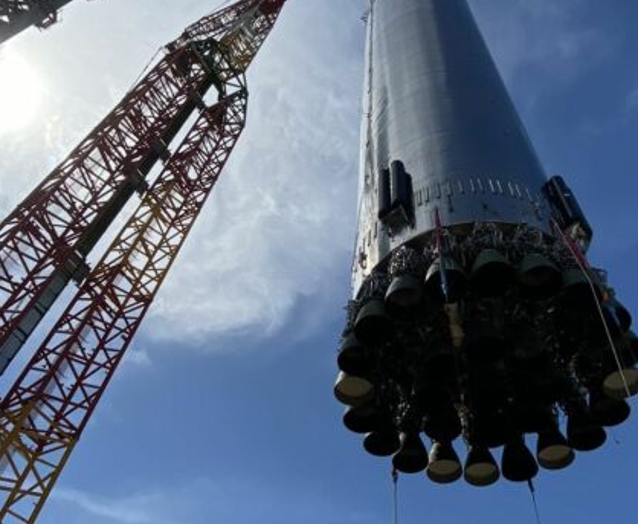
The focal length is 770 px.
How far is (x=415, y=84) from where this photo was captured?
27.5 metres

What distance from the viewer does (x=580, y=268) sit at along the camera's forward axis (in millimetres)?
20907

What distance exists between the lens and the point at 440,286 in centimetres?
2054

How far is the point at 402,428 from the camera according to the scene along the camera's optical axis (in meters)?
24.2

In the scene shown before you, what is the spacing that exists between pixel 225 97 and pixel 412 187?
75.0 ft

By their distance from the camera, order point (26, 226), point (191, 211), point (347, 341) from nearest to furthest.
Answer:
1. point (347, 341)
2. point (26, 226)
3. point (191, 211)

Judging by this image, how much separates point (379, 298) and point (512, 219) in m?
4.38

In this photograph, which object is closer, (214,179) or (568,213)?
(568,213)

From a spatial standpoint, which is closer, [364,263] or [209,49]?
[364,263]

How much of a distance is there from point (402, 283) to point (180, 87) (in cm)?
2502

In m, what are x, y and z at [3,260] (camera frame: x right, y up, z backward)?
(-11.96, -0.01, -30.54)

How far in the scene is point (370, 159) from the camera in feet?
91.8

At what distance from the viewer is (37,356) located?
3104cm

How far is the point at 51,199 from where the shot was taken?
32.8 metres

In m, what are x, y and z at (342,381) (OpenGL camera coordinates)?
(0.72, -3.51, -22.38)

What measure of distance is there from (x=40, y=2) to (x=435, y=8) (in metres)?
16.3

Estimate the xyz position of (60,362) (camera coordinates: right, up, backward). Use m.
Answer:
(-10.21, -4.06, -31.28)

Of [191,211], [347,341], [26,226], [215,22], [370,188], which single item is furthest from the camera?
[215,22]

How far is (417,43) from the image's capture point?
30081 mm

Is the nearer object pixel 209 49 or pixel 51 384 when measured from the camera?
pixel 51 384

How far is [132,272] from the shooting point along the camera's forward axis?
115 ft

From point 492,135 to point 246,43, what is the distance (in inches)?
1042

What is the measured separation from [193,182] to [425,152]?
18.5 metres
